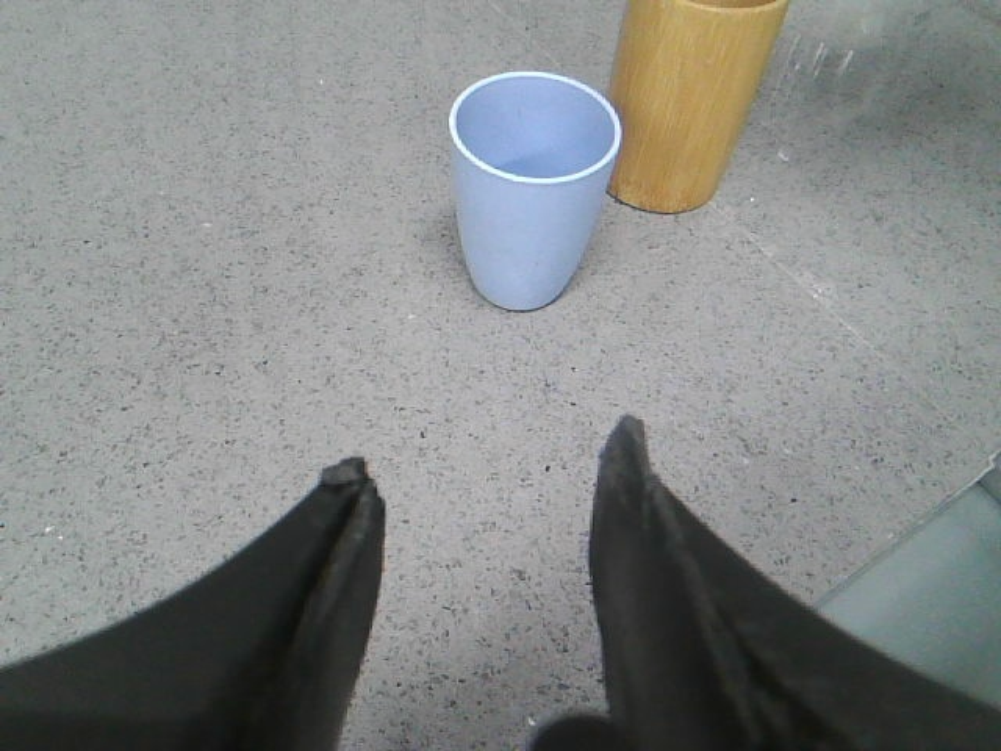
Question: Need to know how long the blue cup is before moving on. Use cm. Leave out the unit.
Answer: 11.9

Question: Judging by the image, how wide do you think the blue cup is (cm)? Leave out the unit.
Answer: 7.0

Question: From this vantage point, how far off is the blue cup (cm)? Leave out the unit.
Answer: 32.8

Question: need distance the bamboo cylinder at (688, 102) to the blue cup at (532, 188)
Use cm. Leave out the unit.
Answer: 13.3

